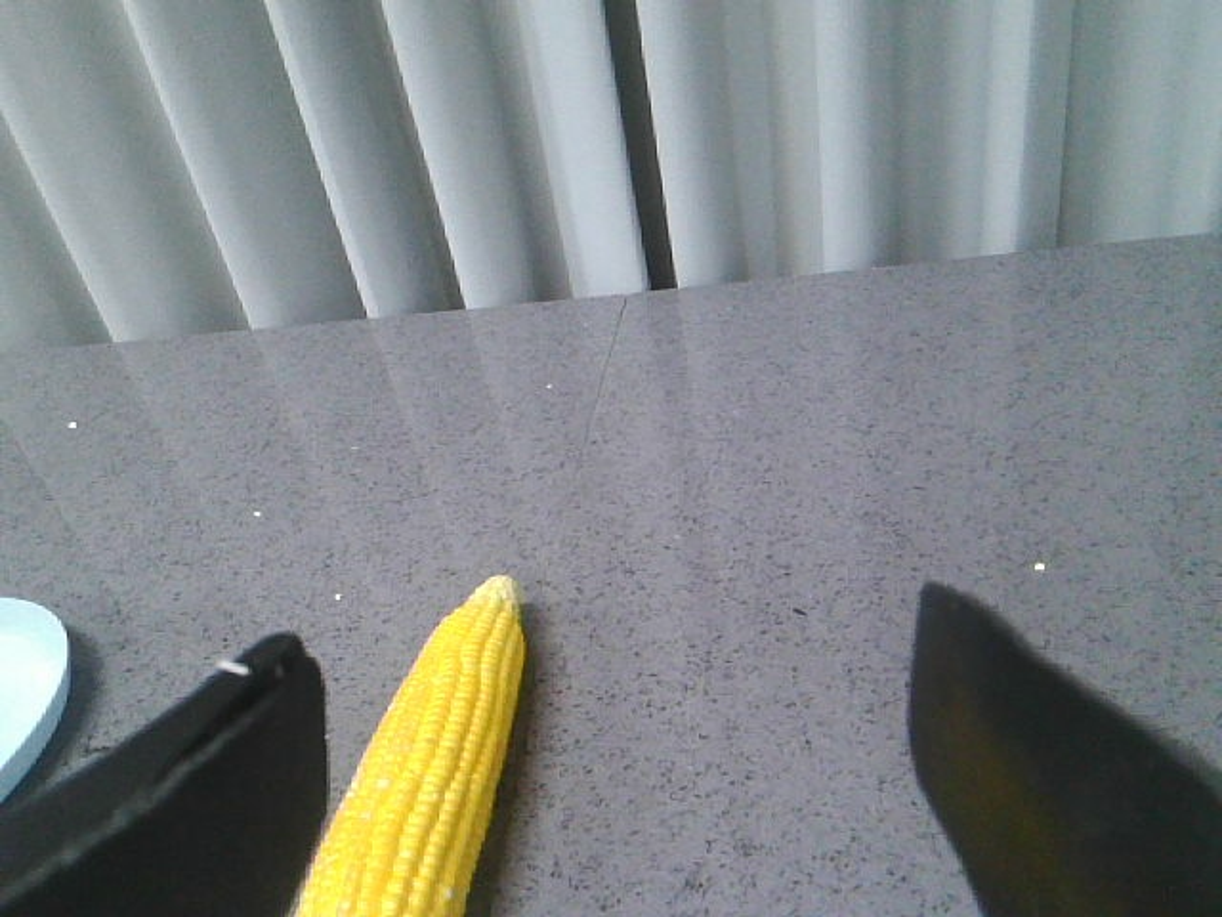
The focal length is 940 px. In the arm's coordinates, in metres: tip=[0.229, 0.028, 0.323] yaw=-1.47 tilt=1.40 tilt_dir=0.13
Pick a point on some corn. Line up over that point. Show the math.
Corn: at (396, 854)
Where the gripper would land: below the picture
Gap right in the picture ≈ -0.103 m
Gap up in the picture ≈ 0.104 m
Picture right, in the arm's axes = (cos(yaw), sin(yaw)) = (cos(-1.47), sin(-1.47)) = (0.101, -0.995)
Picture up, in the arm's axes = (-sin(yaw), cos(yaw)) = (0.995, 0.101)
Move = gap right · picture right + gap up · picture up = -0.103 · (0.101, -0.995) + 0.104 · (0.995, 0.101) = (0.093, 0.113) m
Goal = tip + move = (0.229, 0.028) + (0.093, 0.113) = (0.322, 0.141) m
Length of the move = √(0.093² + 0.113²) = 0.146 m
Already lined up (within 0.02 m)? 0.146 ≥ 0.02, so no
